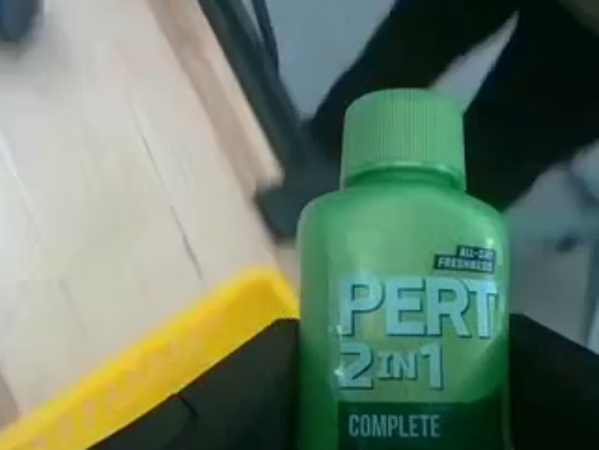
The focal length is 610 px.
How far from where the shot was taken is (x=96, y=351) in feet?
0.717

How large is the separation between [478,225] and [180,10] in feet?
0.765

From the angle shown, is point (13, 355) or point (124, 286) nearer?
point (13, 355)

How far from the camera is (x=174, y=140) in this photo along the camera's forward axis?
26.1cm

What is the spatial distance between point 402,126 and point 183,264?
160mm

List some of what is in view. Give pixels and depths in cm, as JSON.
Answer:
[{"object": "green bottle", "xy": [400, 357], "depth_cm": 8.5}]

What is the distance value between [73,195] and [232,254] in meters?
0.064

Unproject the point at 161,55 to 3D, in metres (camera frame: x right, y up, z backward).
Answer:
(-0.060, 0.075, -0.274)

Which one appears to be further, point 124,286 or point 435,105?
point 124,286

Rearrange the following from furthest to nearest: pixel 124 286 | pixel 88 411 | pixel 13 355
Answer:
pixel 124 286 > pixel 13 355 > pixel 88 411

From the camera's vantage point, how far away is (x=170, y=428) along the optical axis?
6.6cm

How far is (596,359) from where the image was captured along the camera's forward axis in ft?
0.268

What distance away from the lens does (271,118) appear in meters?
0.283

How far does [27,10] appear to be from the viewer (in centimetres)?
23.9

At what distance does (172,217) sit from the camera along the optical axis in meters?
0.248

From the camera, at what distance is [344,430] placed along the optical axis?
85mm

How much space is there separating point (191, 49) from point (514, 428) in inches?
9.22

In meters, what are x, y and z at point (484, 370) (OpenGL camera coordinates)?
(0.027, -0.021, -0.087)
